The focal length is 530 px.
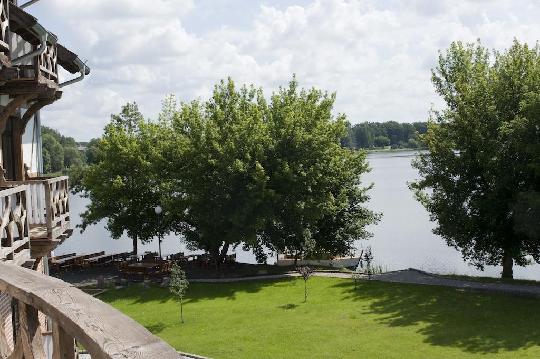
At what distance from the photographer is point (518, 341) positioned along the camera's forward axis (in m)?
17.0

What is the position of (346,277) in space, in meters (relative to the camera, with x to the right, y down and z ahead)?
(4.01, 5.14, 27.75)

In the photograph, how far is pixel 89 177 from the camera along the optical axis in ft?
112

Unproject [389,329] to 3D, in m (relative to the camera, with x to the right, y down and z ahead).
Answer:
(4.25, 5.33, 18.67)

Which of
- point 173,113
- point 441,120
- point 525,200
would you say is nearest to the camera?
point 525,200

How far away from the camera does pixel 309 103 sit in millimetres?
32875

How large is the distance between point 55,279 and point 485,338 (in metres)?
17.7

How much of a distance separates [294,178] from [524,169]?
11059 millimetres

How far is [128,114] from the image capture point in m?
41.5

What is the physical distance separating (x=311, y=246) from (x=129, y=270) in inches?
402

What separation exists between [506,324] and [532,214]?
5565mm

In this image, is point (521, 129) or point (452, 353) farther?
point (521, 129)

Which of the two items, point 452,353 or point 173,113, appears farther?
point 173,113

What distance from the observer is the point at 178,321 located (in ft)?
68.5

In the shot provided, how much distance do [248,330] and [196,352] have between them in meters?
2.76

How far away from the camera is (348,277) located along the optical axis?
27531 millimetres

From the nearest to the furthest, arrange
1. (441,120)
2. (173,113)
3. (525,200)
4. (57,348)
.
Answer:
(57,348)
(525,200)
(441,120)
(173,113)

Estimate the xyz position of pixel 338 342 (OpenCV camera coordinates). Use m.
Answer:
(2.24, 5.35, 17.31)

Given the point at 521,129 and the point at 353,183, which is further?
the point at 353,183

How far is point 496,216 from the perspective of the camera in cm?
2438

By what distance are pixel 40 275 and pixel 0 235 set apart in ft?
16.3

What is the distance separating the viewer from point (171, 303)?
23.9 m

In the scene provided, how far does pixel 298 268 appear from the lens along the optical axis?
24484mm
